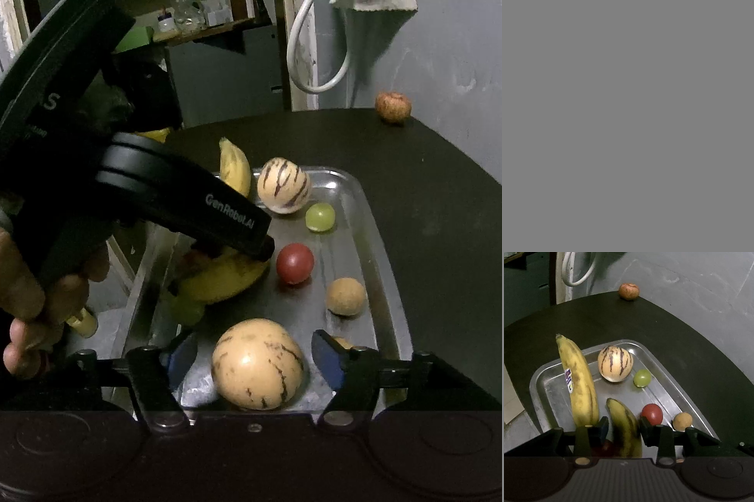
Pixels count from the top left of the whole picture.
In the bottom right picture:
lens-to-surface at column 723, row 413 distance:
23.8 cm
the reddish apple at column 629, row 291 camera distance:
38.8 cm
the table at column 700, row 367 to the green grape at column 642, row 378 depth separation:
8.9 cm
